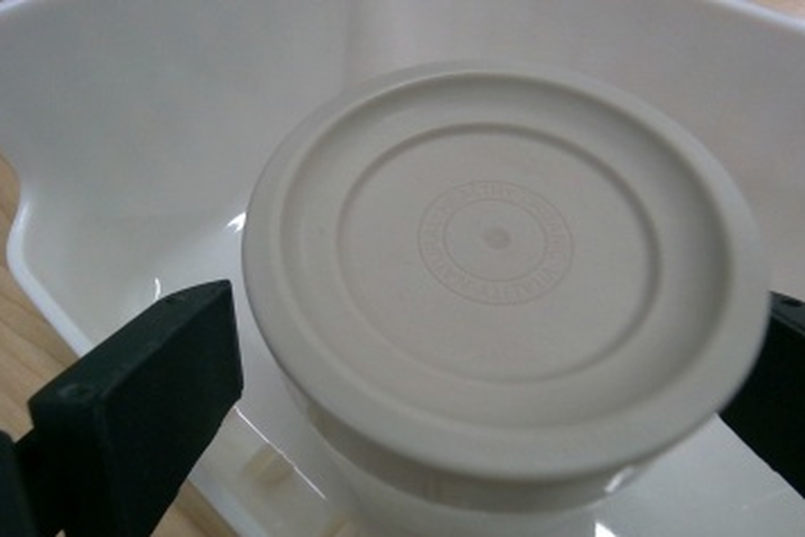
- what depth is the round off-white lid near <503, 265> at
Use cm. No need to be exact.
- about 8 cm
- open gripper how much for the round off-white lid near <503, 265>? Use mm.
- about 75 mm
